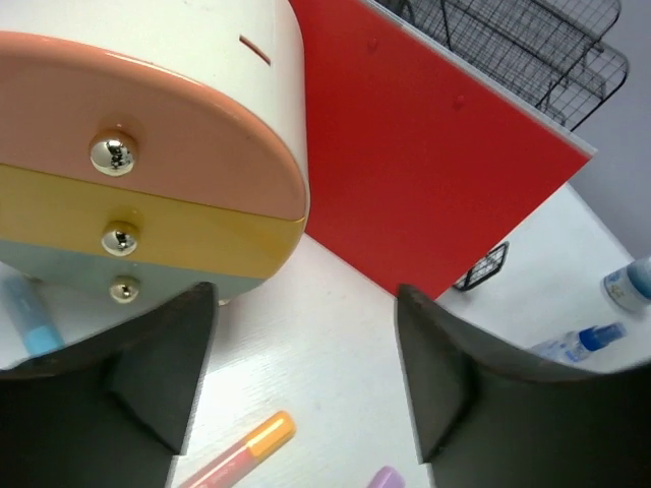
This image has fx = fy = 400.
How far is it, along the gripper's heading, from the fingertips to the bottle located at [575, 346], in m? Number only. 0.102
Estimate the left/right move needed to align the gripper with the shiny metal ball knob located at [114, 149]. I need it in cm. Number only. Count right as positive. -9.3
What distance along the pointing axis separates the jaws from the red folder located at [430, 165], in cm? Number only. 21.1
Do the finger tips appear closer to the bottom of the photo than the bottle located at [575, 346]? No
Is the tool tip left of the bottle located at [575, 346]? Yes
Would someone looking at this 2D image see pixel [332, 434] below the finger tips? Yes
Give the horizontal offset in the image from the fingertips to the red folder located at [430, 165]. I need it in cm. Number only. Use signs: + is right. +10.8
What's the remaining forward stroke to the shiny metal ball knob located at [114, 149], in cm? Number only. 7.5
